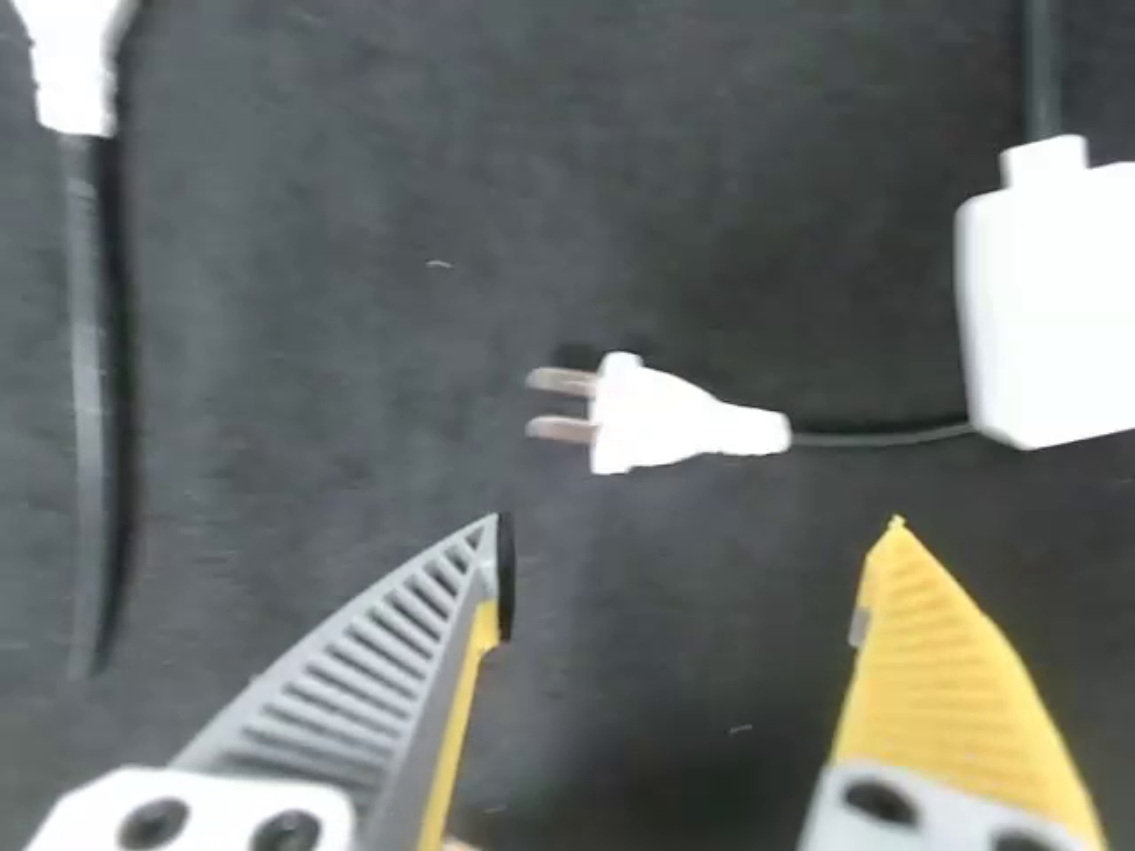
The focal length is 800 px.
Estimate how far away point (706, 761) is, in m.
0.213
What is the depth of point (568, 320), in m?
0.173
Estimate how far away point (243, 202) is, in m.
0.165
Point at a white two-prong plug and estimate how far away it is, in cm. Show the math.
Pixel: (658, 417)
Edges: (650, 368), (663, 465)
Apparent size = sqrt((663 - 650)^2 + (465 - 368)^2) = 98 px
Physical size: about 2.1 cm
Distance from the camera = focal length * physical size / apparent size = 800 * 2.1 / 98 = 17.1 cm
